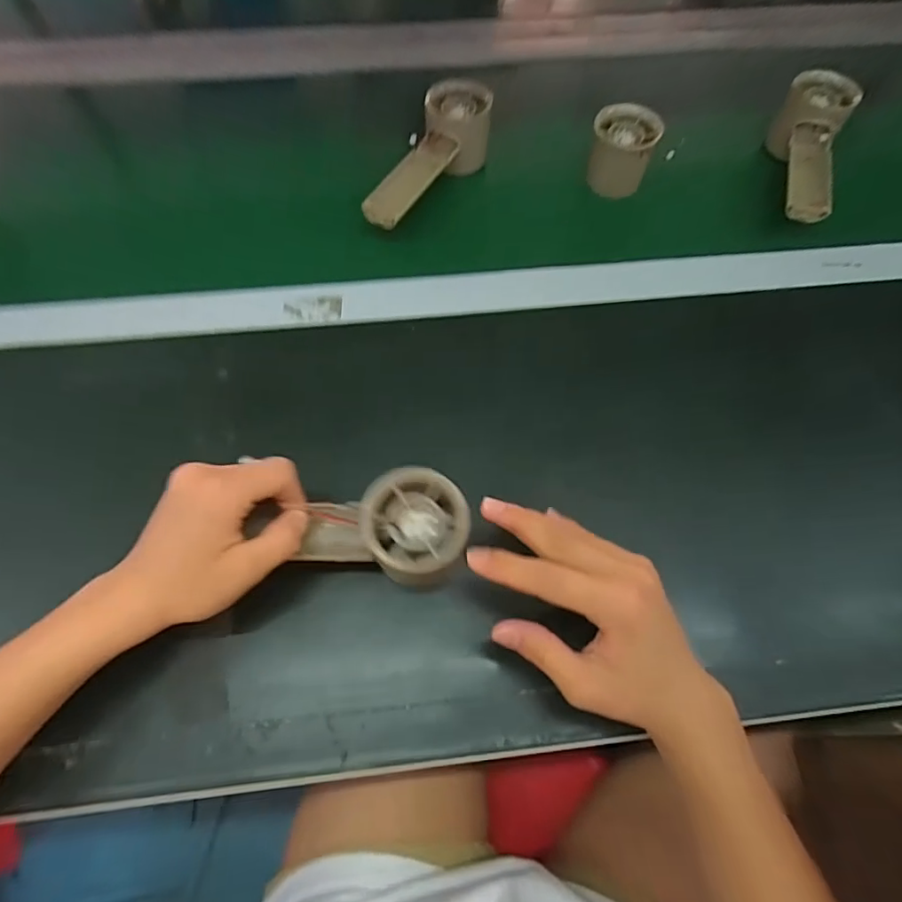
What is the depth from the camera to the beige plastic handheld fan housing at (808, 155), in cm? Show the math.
Opposite edges: (831, 70), (790, 220)
Actual size across the view ~ 13.8 cm
Apparent size = sqrt((831 - 790)**2 + (220 - 70)**2) = 156 px
Focal length ~ 550 px
Depth = focal length * actual size / apparent size = 550 * 13.8 / 156 = 48.7 cm
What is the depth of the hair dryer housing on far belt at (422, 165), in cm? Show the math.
Opposite edges: (476, 81), (389, 230)
Actual size across the view ~ 14.8 cm
Apparent size = sqrt((476 - 389)**2 + (230 - 81)**2) = 173 px
Depth = focal length * actual size / apparent size = 550 * 14.8 / 173 = 47.1 cm
